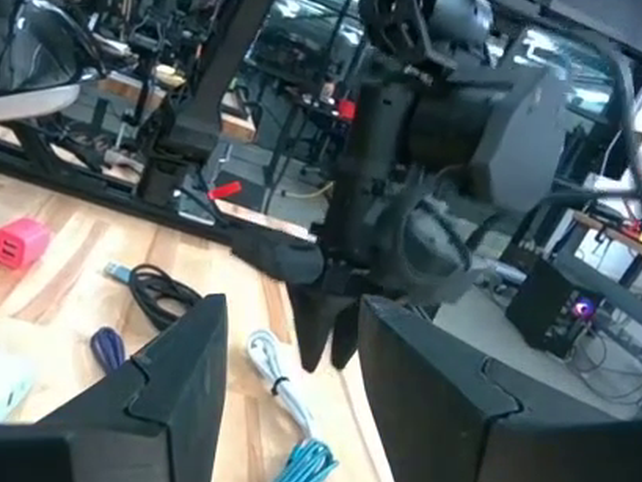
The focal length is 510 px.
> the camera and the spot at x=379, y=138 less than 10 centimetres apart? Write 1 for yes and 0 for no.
0
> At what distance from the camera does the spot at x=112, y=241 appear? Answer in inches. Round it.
22 inches
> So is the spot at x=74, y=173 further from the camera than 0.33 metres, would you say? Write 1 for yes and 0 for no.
1
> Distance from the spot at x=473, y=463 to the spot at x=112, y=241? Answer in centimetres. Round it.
55 centimetres
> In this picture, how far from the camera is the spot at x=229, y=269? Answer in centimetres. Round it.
61 centimetres
